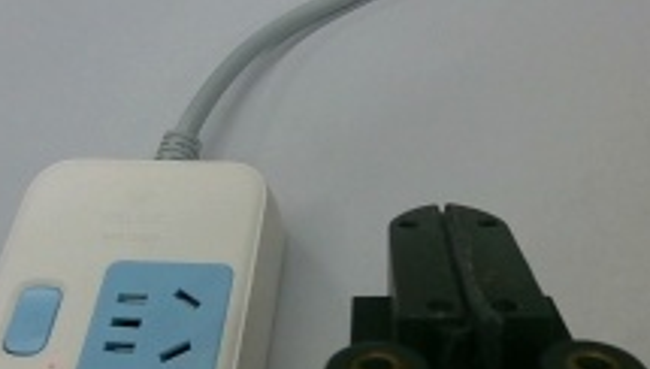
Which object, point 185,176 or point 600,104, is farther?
point 600,104

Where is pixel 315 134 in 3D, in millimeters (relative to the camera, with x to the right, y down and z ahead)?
(-2, -17, 233)

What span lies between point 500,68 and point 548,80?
0.018m

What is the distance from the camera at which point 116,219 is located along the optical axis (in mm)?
187

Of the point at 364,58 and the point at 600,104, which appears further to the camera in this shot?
the point at 364,58

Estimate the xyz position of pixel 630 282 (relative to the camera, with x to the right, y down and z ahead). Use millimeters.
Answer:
(91, 29, 187)

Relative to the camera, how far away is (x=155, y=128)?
244mm

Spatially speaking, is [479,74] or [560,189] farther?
[479,74]

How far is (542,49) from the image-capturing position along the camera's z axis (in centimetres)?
24.2

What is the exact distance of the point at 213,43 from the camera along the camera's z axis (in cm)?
26.4

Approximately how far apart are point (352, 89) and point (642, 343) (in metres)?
0.130

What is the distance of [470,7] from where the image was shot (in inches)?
10.18

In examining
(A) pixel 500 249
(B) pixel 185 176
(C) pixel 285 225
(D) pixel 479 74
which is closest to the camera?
(A) pixel 500 249

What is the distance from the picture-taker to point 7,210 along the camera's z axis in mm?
232

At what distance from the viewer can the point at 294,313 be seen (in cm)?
19.6

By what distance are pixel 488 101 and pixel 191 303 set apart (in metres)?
0.126

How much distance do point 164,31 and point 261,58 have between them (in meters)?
0.044

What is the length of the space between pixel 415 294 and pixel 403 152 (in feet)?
0.465

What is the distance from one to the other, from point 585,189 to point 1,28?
0.777ft

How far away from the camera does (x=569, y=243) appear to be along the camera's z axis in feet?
0.644

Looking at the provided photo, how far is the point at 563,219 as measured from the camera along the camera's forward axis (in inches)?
7.93

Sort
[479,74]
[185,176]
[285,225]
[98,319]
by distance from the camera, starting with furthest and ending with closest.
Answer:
[479,74], [285,225], [185,176], [98,319]

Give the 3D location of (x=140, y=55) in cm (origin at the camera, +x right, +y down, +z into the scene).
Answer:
(-7.0, -4.9, 26.5)
